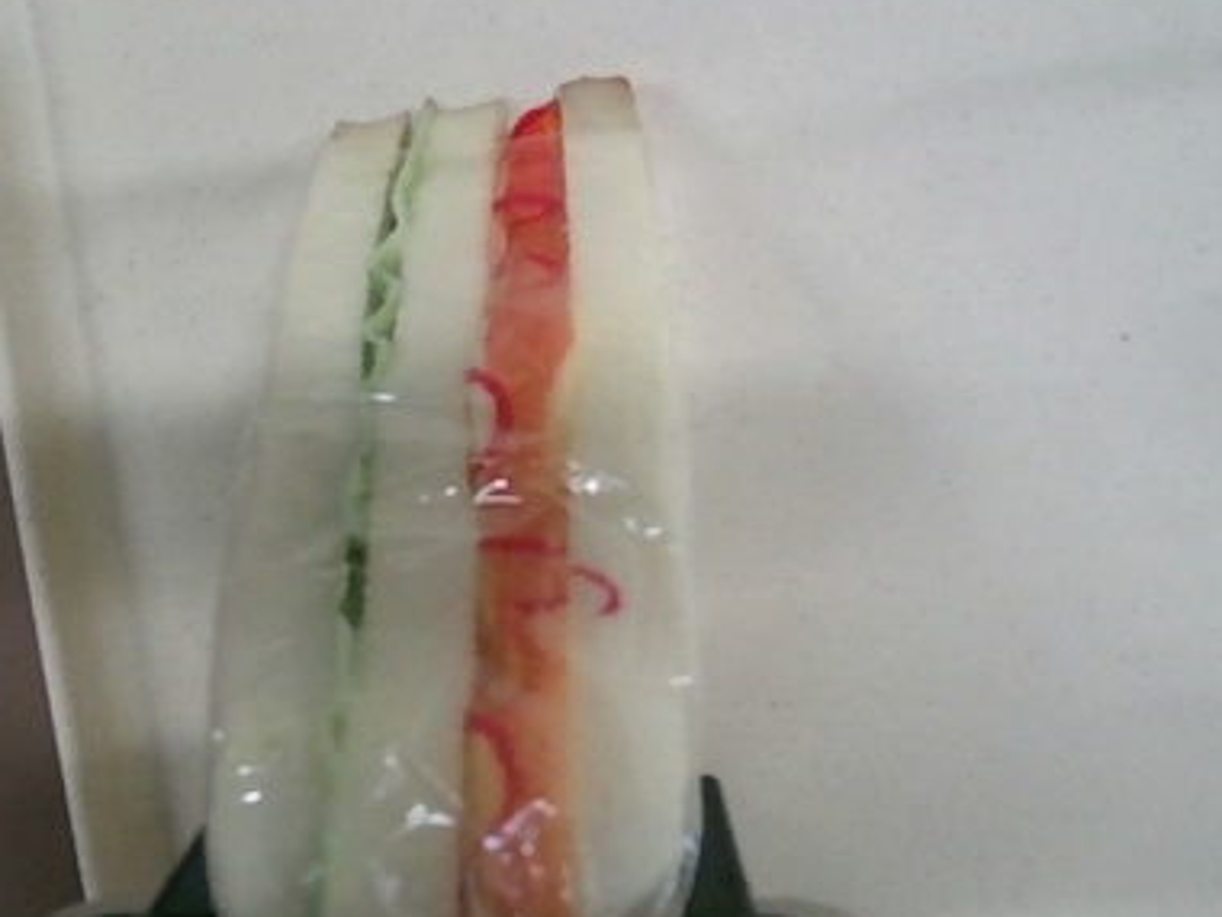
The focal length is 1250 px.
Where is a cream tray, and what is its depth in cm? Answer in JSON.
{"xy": [1085, 130], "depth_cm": 19.0}
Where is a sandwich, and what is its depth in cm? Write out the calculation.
Location: (471, 612)
Opposite edges: (217, 635), (689, 635)
Size in pixels = 689 - 217 = 472 px
Real size: about 5.2 cm
Depth = focal length * real size / size in pixels = 1250 * 5.2 / 472 = 13.8 cm
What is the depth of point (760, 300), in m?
0.196
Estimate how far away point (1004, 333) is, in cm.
19.6
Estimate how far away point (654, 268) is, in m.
0.159
